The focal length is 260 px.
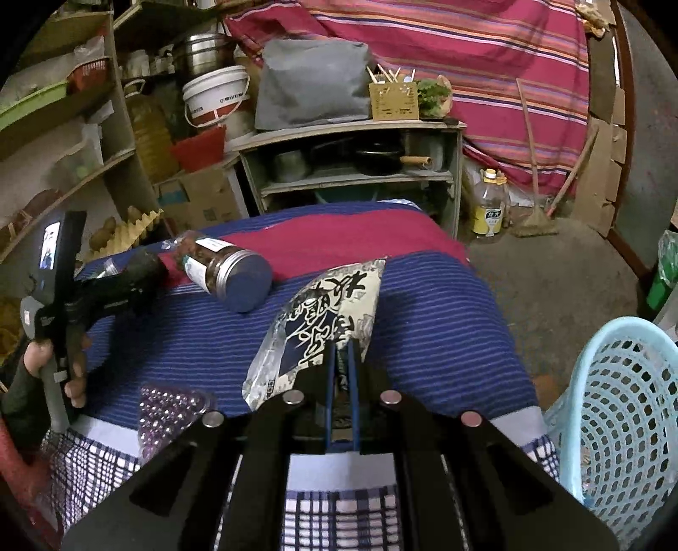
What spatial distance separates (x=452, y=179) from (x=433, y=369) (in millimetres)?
814

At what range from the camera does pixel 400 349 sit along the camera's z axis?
0.18 metres

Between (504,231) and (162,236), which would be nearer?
(162,236)

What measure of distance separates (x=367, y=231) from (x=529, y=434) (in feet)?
0.84

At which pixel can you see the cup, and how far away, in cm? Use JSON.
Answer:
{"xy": [141, 269], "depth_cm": 23.8}

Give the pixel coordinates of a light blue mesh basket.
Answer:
(614,402)

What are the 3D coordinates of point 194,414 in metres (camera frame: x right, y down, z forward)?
(-0.109, 0.102, 0.154)

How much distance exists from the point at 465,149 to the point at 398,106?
0.55 m

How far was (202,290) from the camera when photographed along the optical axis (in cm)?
27.6

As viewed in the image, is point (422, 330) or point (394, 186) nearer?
point (422, 330)

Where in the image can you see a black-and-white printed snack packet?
(331,313)

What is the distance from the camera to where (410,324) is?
19.5cm

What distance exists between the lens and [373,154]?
794 mm

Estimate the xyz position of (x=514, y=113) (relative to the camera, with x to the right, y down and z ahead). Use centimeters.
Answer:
(86.2, -81.4, 87.8)

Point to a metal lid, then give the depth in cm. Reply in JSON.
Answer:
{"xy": [229, 271], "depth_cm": 21.1}

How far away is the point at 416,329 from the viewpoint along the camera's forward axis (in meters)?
0.19

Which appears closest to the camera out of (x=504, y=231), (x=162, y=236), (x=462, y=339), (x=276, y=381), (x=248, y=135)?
(x=276, y=381)

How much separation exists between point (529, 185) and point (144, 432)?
1.60 meters

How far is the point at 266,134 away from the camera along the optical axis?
845mm

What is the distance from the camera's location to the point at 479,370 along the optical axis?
15.6 centimetres

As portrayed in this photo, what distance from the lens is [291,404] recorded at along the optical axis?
0.233 feet
